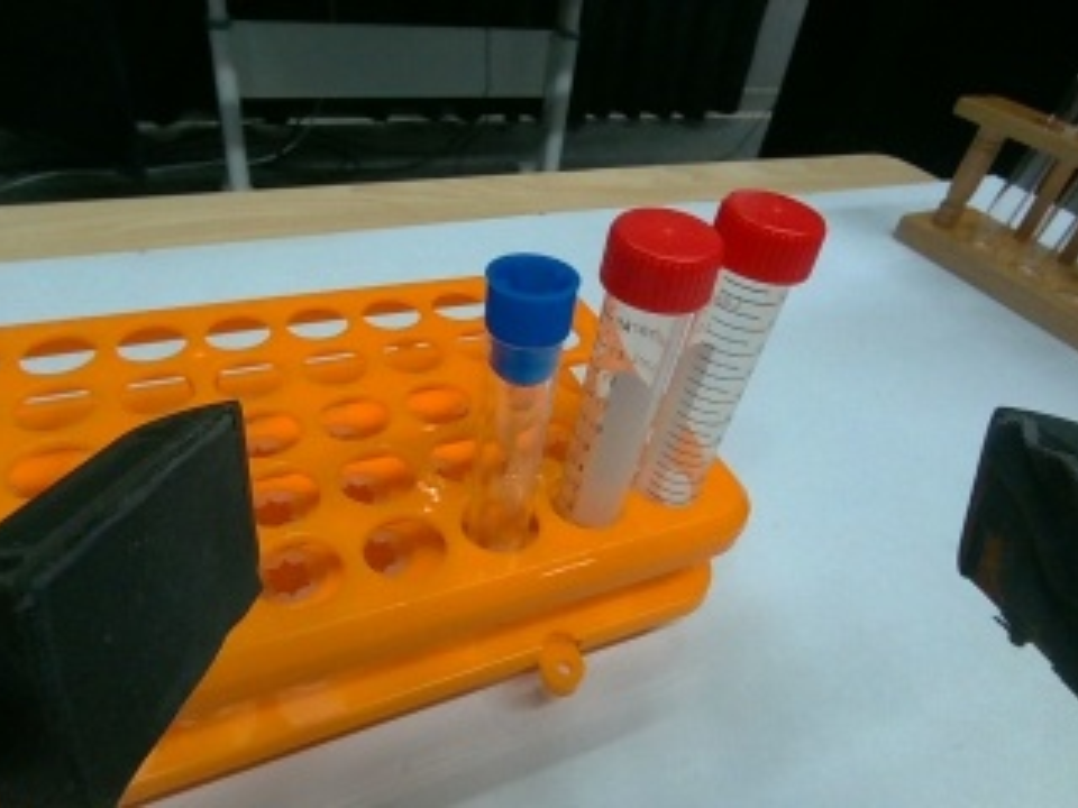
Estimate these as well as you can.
Q: Teleop here, how wide is the blue cap at x=530, y=294 so I can set the jaws?
A: 0.015 metres
Q: From the camera, how far is the blue cap at x=530, y=294?
A: 0.122 metres
B: 0.072 metres
A: A
Q: The length of the blue cap at x=530, y=294 is what?
A: 0.095 metres
B: 0.023 metres
C: 0.037 metres
D: 0.059 metres
A: B
Q: how far the orange rack at x=402, y=614 from the blue cap at x=530, y=294
A: 0.022 metres
B: 0.012 metres
C: 0.040 metres
D: 0.071 metres
A: D
Q: How far does the camera sit from the orange rack at x=402, y=614?
A: 0.074 metres
B: 0.298 metres
C: 0.598 metres
D: 0.149 metres
A: D
